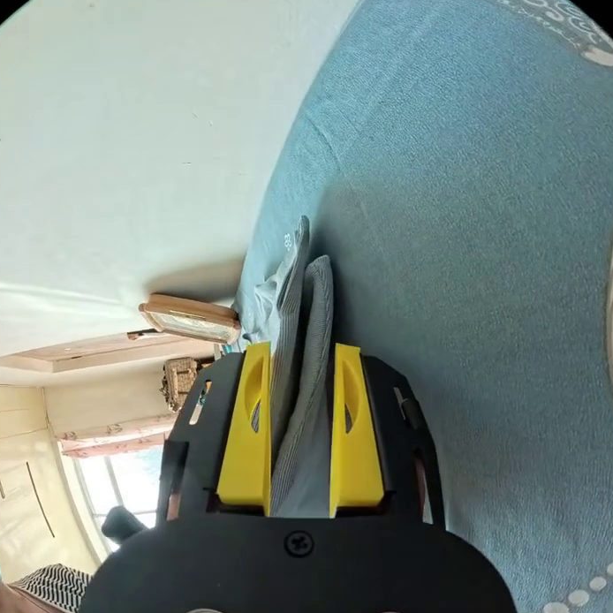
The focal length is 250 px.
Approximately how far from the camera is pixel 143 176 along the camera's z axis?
1.474 feet

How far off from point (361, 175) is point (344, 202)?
0.139 feet

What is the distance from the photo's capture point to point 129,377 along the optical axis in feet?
11.845

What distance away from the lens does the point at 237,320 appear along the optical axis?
1.163 m

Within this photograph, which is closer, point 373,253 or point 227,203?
point 373,253

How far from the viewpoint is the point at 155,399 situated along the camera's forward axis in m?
3.697

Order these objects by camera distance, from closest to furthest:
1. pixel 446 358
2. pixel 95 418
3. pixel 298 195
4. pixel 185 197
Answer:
pixel 446 358, pixel 298 195, pixel 185 197, pixel 95 418

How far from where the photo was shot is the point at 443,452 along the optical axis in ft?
0.573

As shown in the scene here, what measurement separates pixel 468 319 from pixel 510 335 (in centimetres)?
3.5

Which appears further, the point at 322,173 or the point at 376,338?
the point at 322,173

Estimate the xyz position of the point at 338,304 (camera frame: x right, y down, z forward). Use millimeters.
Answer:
(42, -4, 327)

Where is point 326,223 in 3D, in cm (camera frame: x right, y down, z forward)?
(2.7, -11.5, 33.4)

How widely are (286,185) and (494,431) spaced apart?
47.8 centimetres

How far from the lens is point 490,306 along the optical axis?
14.4 centimetres

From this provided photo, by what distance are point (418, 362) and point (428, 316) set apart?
0.147 feet

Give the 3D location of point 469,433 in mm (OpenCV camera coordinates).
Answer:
(134, 95, 155)

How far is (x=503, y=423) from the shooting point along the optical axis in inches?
5.07

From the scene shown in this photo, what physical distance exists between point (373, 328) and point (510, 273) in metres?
0.159

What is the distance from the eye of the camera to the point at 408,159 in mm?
194

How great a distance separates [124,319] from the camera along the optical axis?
1.267m

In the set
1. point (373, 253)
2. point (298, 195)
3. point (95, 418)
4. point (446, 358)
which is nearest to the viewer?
point (446, 358)

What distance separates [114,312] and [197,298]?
491 millimetres

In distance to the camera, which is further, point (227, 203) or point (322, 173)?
point (227, 203)
